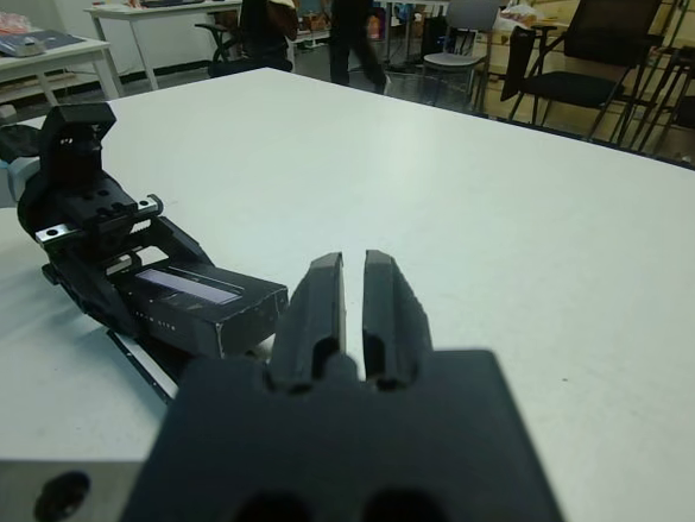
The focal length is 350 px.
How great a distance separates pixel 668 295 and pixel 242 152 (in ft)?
1.610

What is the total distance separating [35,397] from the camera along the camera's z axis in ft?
0.693

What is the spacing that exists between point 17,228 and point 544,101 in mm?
2826

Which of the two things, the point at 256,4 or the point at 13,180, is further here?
the point at 256,4

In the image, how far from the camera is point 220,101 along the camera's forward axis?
2.269 feet

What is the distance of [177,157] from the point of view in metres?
0.493

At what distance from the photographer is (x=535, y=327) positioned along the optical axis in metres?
0.246

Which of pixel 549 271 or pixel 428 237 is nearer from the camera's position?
pixel 549 271

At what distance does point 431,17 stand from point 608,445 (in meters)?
4.093

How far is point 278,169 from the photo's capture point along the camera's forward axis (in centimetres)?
45.3

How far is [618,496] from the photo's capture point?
0.535ft

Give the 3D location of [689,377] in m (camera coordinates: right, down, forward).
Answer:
(0.215, 0.073, 0.211)

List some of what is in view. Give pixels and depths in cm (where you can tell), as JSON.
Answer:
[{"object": "person", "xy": [351, 17]}, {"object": "lid", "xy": [203, 299], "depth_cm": 20.8}]

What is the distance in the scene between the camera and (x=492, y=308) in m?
0.260

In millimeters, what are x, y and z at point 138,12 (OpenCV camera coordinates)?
(-1225, -1455, 2101)

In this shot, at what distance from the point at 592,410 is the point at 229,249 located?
297 mm

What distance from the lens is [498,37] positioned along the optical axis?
237.5cm

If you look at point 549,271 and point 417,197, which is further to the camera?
point 417,197
